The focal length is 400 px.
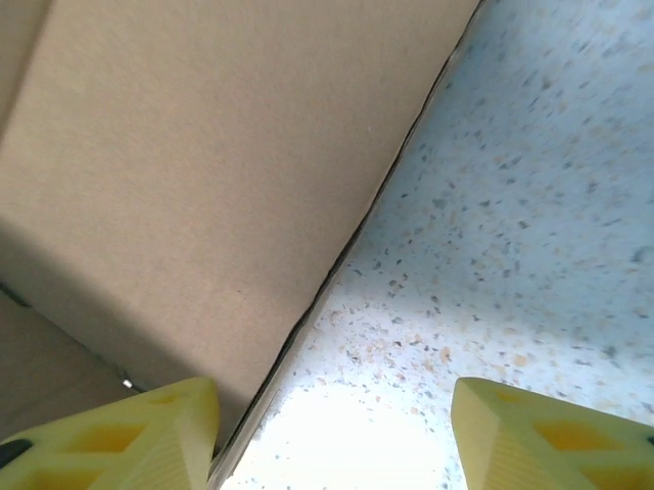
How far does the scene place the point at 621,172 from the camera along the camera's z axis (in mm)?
123

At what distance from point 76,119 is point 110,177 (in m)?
0.029

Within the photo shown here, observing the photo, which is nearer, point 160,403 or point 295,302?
point 160,403

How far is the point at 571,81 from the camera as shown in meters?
0.124

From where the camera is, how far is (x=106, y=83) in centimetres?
16.1

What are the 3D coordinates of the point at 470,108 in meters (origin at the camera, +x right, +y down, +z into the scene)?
(0.047, -0.046, 0.131)

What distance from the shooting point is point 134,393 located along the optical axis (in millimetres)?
162

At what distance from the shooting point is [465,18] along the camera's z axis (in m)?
0.130

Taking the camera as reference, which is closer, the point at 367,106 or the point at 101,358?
the point at 367,106

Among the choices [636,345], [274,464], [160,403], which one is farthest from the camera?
[274,464]

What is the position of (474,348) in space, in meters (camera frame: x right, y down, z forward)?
(0.050, 0.034, 0.136)

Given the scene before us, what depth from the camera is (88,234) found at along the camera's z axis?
16.7 centimetres

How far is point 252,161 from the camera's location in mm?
149

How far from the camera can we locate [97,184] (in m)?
0.165

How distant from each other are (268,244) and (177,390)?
7.3 centimetres

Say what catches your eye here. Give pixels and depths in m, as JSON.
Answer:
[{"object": "paper box wall", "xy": [205, 153], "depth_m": 0.153}]

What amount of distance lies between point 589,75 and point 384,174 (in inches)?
2.74

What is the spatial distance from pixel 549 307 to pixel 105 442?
12.7cm
